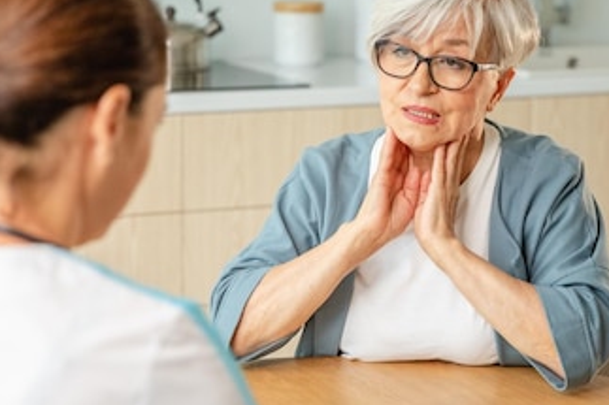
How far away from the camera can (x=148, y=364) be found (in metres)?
1.31

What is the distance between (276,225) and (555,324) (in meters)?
0.42

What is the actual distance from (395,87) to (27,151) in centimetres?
98

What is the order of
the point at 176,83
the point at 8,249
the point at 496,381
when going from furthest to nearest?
the point at 176,83 > the point at 496,381 > the point at 8,249

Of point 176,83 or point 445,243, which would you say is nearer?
point 445,243

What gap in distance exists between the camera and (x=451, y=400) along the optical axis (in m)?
2.16

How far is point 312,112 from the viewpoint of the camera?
364 cm

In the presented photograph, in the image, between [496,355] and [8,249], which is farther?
[496,355]

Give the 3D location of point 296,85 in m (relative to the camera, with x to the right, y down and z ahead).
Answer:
(-0.02, -0.24, 3.65)

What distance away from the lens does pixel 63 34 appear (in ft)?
4.49

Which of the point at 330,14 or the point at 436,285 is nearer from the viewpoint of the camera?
the point at 436,285

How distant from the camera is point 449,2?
7.45ft

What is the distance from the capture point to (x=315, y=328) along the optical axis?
2.36 metres

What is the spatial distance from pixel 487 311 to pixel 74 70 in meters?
0.99

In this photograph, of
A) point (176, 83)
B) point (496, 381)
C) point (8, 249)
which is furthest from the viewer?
point (176, 83)

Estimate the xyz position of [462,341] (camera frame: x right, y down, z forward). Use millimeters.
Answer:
(208, 183, 2312)

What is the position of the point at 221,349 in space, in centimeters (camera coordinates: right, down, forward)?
(-6, 11, 136)

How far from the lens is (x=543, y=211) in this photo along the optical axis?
7.69 feet

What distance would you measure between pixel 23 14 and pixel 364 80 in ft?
8.05

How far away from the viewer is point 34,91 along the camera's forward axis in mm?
1371

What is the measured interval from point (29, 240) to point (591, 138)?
2628mm

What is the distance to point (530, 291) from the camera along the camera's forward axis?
223 centimetres

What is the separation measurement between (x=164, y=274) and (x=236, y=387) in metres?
2.23
